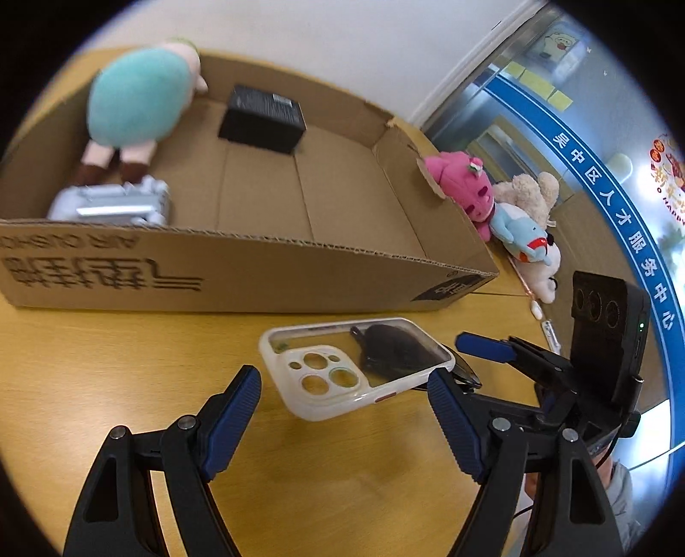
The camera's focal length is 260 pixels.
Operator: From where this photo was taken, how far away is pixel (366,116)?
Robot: ~36 cm
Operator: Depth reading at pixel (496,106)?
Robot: ~64 cm
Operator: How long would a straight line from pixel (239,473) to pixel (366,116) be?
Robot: ~48 cm
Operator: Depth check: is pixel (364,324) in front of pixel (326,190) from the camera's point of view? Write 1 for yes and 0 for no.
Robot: 1
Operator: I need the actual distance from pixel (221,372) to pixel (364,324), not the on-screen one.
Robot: ~12 cm
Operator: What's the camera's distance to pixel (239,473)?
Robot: ~12 cm
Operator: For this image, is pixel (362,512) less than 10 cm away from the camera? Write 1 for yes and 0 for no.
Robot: 0
